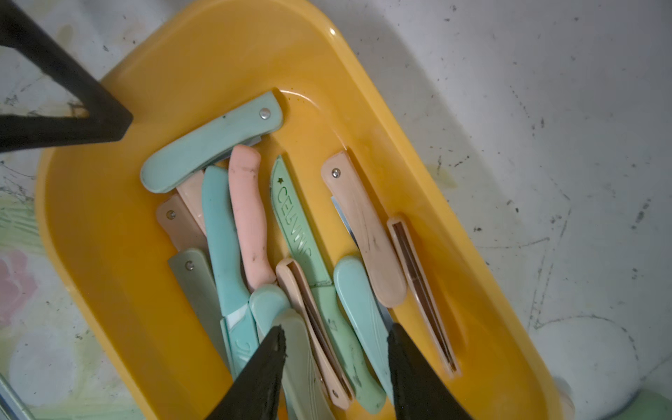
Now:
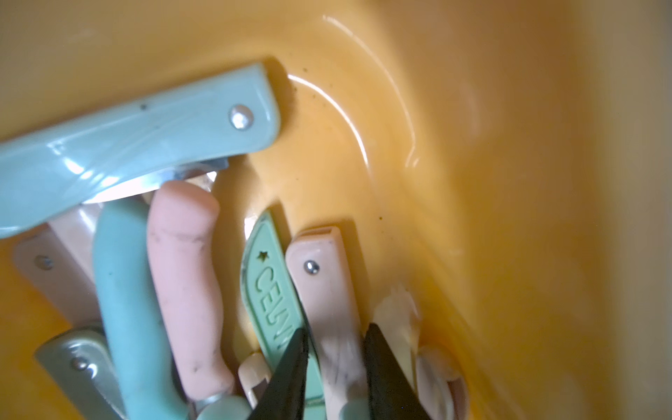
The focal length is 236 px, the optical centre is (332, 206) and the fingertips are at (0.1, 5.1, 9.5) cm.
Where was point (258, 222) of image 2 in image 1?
[276, 160]
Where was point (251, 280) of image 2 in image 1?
[275, 196]
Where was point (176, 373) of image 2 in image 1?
[242, 265]
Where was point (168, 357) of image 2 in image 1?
[238, 253]
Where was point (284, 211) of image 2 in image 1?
[291, 159]
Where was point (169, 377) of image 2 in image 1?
[239, 268]
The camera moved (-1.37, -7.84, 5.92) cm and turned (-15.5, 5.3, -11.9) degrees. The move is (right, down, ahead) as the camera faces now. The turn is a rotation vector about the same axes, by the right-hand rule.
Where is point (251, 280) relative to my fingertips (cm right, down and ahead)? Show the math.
Same point in image 1: (275, 196)
Lens distortion: small
Corrected for the turn = (275, 196) rotated by (15.5, -5.3, 11.9) degrees = (258, 114)
Parallax in y = 114 - 280 = -166 px
Pixels from centre = 114 - 206 = -92 px
Depth = (focal length * move down - pixels from centre * move ahead) / parallax = (236 * (-7.84) - (-92) * 5.92) / (-166) = (-1850.24 - (-544.64)) / (-166) = -1305.6 / (-166) = 7.9 cm
Right of the camera ≈ -2.7 cm
Down from the camera ≈ 2.3 cm
Offset = (right, down, depth) - fingertips = (-2.7, 2.3, 7.9) - (0.1, 5.1, 9.5) = (-2.8, -2.8, -1.6) cm
Between the fingers? no
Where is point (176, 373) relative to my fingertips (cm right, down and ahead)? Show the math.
Same point in image 1: (242, 265)
Lens distortion: small
Corrected for the turn = (242, 265) rotated by (15.5, -5.3, 11.9) degrees = (214, 179)
Parallax in y = 179 - 373 = -194 px
Pixels from centre = 179 - 206 = -27 px
Depth = (focal length * move down - pixels from centre * move ahead) / parallax = (236 * (-7.84) - (-27) * 5.92) / (-194) = (-1850.24 - (-159.84)) / (-194) = -1690.4 / (-194) = 8.7 cm
Right of the camera ≈ -5.8 cm
Down from the camera ≈ 5.8 cm
Offset = (right, down, depth) - fingertips = (-5.8, 5.8, 8.7) - (0.1, 5.1, 9.5) = (-5.9, 0.7, -0.8) cm
Between the fingers? no
